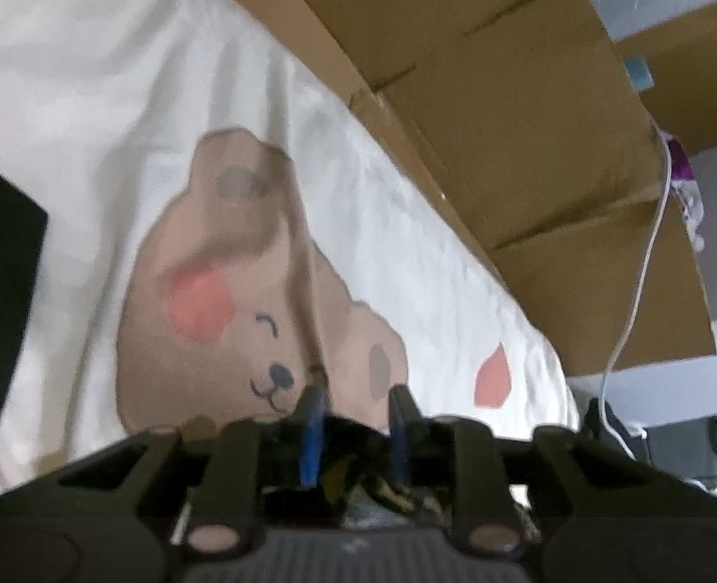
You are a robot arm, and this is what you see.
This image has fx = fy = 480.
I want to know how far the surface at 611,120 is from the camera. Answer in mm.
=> 341 millimeters
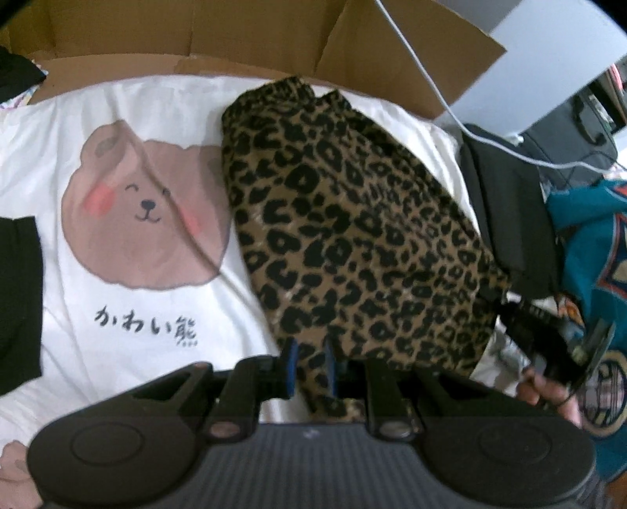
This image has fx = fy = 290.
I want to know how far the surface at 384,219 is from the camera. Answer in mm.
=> 291 millimeters
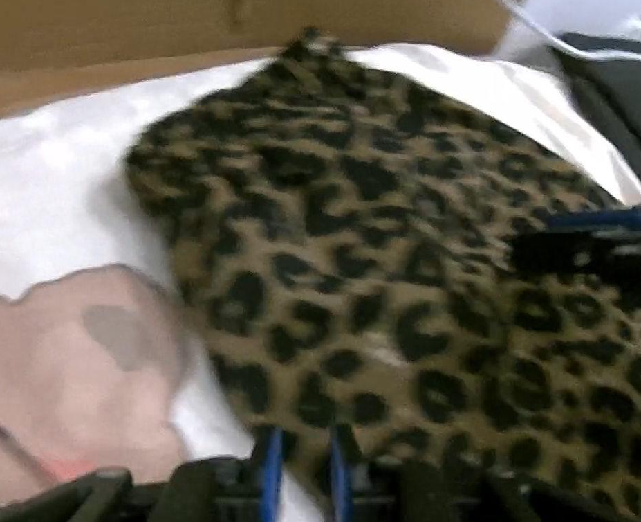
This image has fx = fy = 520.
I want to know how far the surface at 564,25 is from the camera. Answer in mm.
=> 463 millimeters
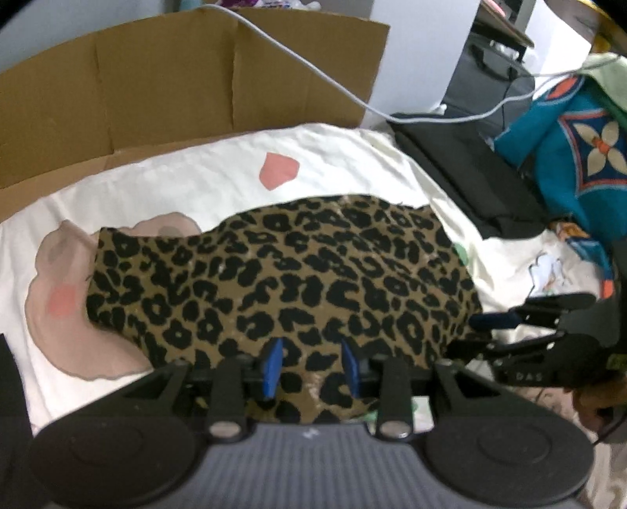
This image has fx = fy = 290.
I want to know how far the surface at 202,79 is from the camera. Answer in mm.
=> 333 millimeters
